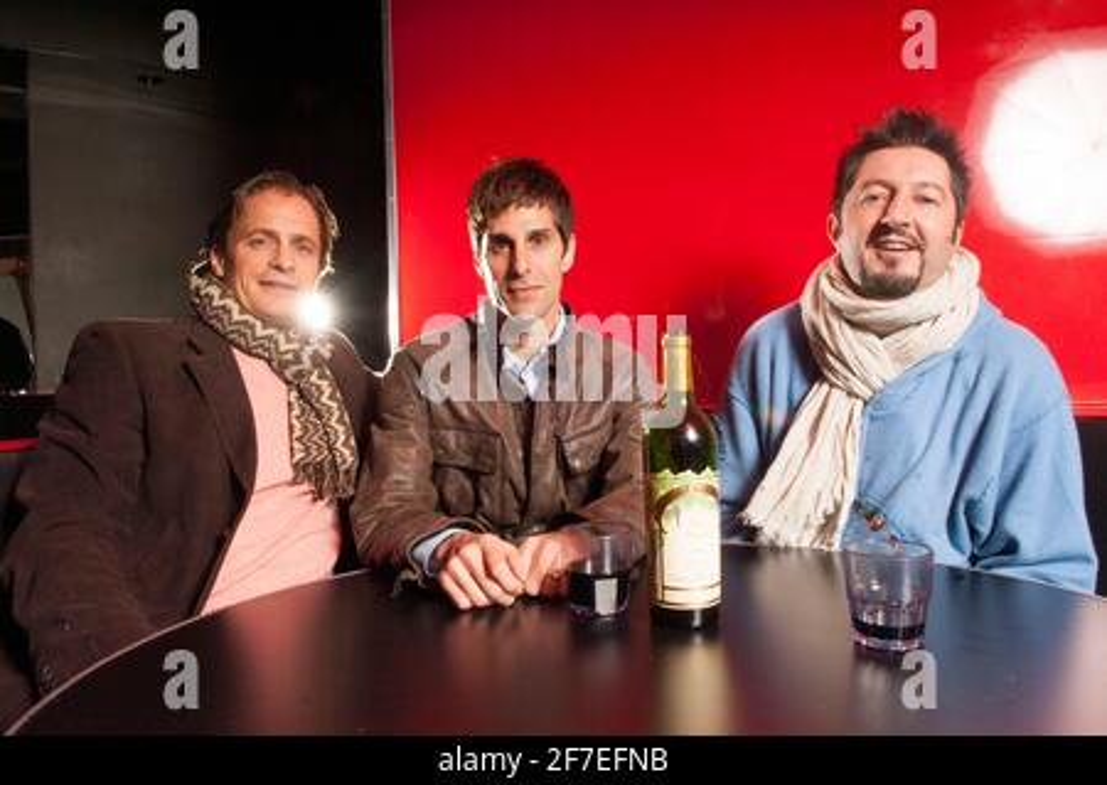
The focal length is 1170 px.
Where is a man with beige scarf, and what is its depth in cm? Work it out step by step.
Position in the image: (906, 387)
Edges: (847, 151), (955, 564)
Apparent span = √((955 - 847)² + (564 - 151)²) = 427 px
Physical span ≈ 62.7 cm
Depth = focal length · physical span / apparent span = 1170 · 62.7 / 427 = 171.8 cm
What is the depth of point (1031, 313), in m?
1.979
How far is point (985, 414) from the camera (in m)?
1.673
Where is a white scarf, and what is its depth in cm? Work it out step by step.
Position in the image: (847, 387)
Edges: (768, 542), (958, 249)
Apparent span = √((958 - 768)² + (542 - 249)²) = 349 px
Physical span ≈ 51.5 cm
Depth = focal length · physical span / apparent span = 1170 · 51.5 / 349 = 172.7 cm
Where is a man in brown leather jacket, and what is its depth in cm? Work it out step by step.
Position in the image: (505, 419)
Edges: (471, 606), (549, 173)
Apparent span = √((549 - 471)² + (606 - 173)²) = 440 px
Physical span ≈ 62.5 cm
Depth = focal length · physical span / apparent span = 1170 · 62.5 / 440 = 166.2 cm
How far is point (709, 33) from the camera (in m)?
2.127
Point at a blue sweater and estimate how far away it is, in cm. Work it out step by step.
Position in the image: (936, 449)
Edges: (729, 385), (1083, 498)
Apparent span = √((1083 - 729)² + (498 - 385)²) = 372 px
Physical span ≈ 53.2 cm
Depth = focal length · physical span / apparent span = 1170 · 53.2 / 372 = 167.3 cm
